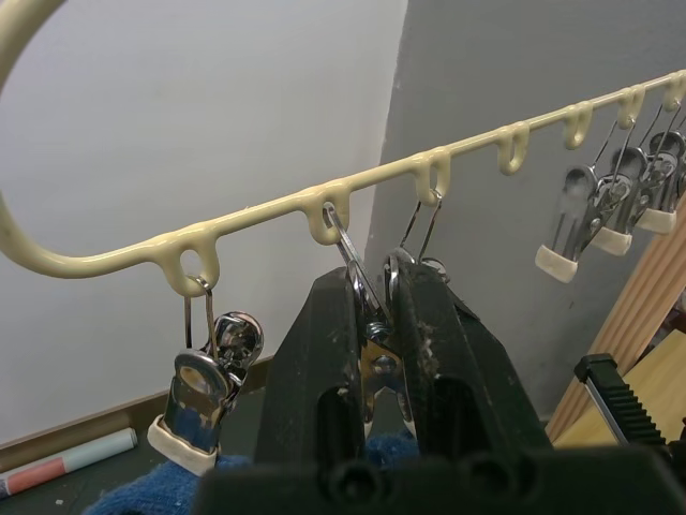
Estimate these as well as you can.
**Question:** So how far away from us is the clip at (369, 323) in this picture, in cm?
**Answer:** That's 9.8 centimeters.

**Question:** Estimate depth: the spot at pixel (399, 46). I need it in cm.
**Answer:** 76.0 centimeters, roughly.

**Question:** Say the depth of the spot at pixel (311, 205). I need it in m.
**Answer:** I'd estimate 0.108 meters.

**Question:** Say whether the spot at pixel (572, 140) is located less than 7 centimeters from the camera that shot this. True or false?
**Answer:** False.

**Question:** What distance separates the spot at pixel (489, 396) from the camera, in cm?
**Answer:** Around 6.2 centimeters.

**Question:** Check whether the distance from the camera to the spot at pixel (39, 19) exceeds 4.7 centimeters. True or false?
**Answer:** True.

